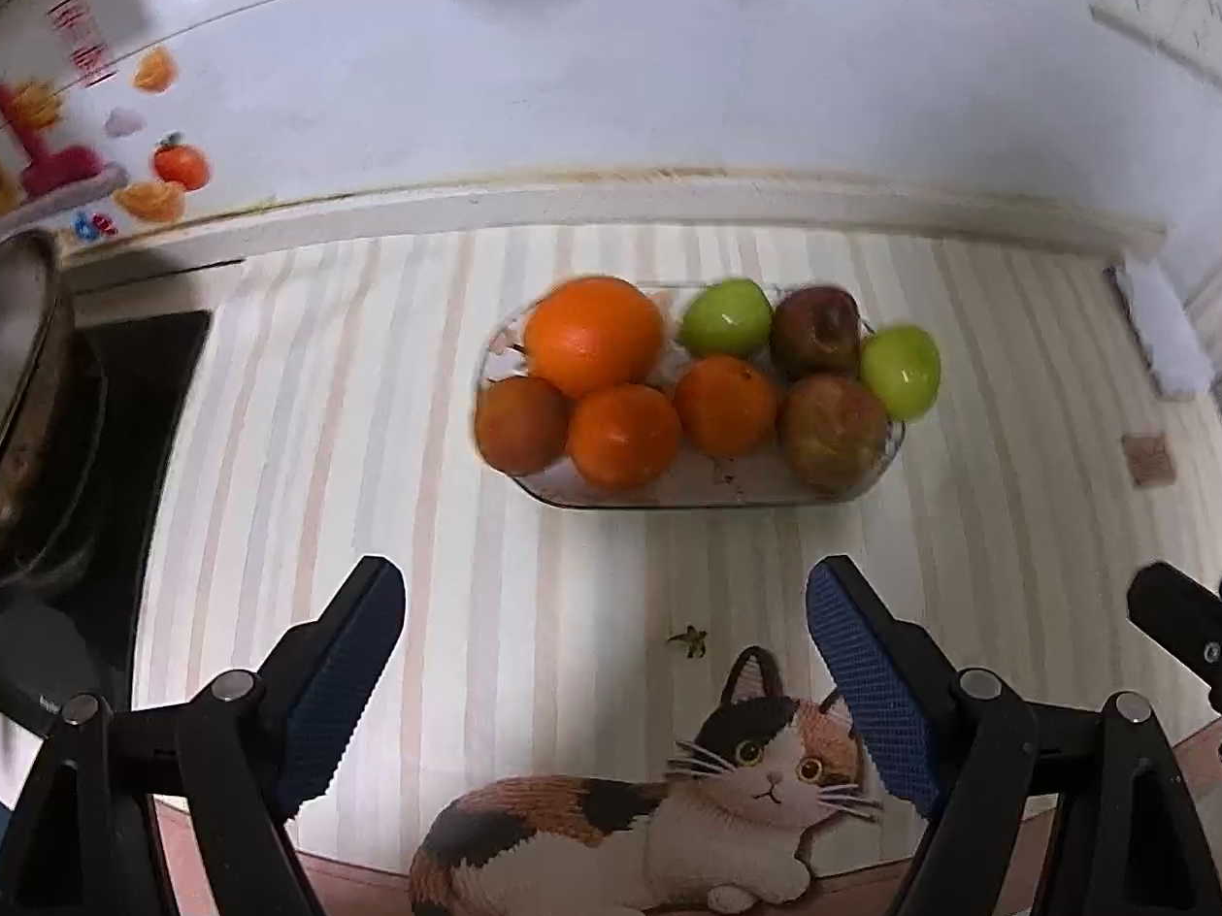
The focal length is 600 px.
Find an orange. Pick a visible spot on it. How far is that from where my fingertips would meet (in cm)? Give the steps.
Where the fingertips would meet: pixel (602, 553), depth: about 13.1 cm
Orange: pixel (595, 333), depth: about 32.9 cm
Forward = object depth - fingertip depth = 32.9 - 13.1 = 19.8 cm
Right of the fingertips: about -0.4 cm
Down from the fingertips: about -7.1 cm
Total distance = sqrt(forward^2 + right^2 + down^2) = sqrt(19.8^2 + (-0.4)^2 + (-7.1)^2) = 21.0 cm
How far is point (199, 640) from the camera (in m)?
0.31
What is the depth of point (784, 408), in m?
0.34
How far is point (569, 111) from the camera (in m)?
0.39
